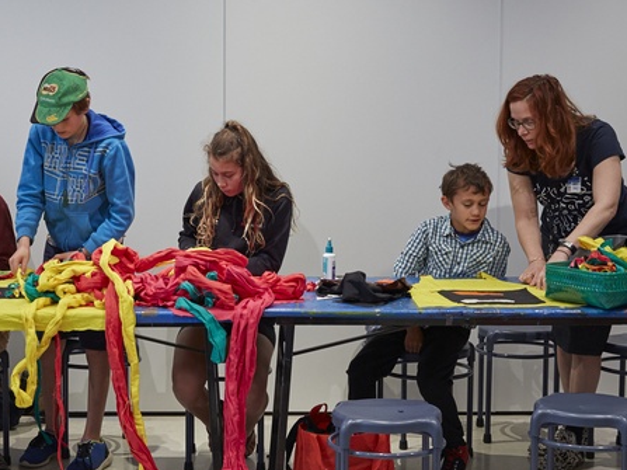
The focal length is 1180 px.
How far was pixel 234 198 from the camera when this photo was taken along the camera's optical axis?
475cm

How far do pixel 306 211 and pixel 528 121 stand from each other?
1472 mm

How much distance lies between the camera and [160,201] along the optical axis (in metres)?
5.72

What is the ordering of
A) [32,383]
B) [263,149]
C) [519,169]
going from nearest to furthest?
[32,383] → [519,169] → [263,149]

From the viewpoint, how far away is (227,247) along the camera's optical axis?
4.68 m

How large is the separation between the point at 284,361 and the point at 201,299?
363 mm

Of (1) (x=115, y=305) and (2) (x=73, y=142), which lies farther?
(2) (x=73, y=142)

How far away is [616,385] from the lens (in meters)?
6.00

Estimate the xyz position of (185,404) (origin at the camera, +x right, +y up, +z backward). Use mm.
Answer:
(-502, -668, -4620)

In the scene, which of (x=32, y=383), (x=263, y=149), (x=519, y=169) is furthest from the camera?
(x=263, y=149)

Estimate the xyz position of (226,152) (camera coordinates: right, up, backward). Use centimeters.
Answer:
(-34, 32, -454)

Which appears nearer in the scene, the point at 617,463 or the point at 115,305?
the point at 115,305

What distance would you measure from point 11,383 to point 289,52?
238 centimetres

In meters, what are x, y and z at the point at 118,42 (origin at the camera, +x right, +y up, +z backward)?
(-0.94, 0.93, -5.64)

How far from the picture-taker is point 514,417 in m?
5.88

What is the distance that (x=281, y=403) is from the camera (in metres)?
4.17

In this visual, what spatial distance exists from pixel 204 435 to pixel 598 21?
9.00ft

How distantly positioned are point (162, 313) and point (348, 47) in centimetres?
216

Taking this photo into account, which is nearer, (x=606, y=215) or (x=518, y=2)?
(x=606, y=215)

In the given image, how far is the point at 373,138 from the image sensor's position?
18.9 feet

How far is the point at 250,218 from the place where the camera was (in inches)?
183

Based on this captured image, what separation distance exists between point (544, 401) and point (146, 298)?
141cm

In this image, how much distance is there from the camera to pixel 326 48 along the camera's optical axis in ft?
18.7
